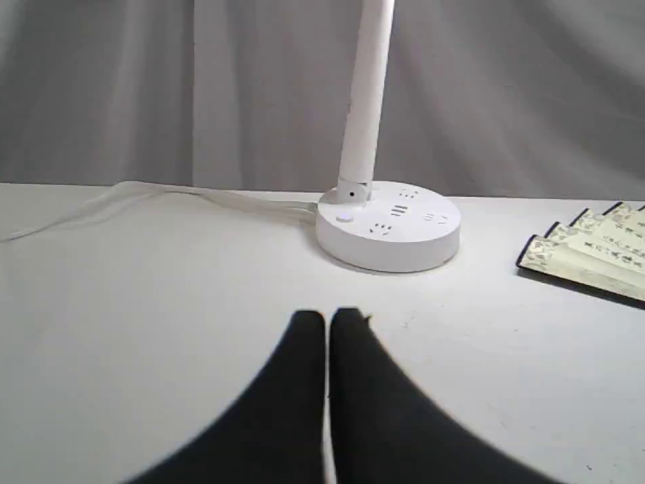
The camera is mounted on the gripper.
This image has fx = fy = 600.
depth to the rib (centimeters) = not in this picture
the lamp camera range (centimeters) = 57.2
